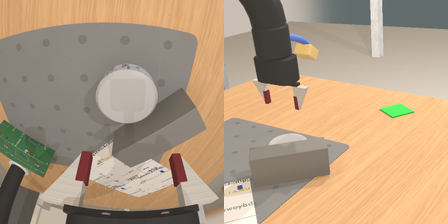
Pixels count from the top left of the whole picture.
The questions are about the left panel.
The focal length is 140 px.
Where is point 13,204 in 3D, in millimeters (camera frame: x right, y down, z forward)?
(-1358, 1222, 1234)

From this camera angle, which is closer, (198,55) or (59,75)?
(198,55)

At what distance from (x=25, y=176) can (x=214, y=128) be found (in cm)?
70.4

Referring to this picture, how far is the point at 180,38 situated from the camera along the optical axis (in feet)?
0.51

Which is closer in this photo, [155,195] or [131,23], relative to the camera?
[131,23]

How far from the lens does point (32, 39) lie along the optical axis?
17.3 cm

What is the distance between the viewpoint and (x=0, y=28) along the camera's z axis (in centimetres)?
15.8

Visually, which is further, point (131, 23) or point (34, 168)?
point (34, 168)

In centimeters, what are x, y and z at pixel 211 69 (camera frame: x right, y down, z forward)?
(15.7, -6.9, 17.2)

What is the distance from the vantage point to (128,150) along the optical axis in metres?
0.20

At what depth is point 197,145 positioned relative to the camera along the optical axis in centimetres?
27.4

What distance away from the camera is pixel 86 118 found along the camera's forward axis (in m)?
0.25

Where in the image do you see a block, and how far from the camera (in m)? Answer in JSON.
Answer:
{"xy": [158, 130], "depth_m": 0.176}

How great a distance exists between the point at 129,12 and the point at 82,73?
0.11 meters

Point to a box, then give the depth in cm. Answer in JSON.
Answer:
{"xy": [23, 149], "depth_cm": 27.4}

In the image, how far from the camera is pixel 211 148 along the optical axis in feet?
0.91

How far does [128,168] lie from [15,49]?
1.196ft

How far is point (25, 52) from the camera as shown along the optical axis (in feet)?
0.61

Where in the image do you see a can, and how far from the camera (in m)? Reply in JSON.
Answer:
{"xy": [126, 93], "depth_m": 0.176}

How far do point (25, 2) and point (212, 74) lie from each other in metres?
0.32
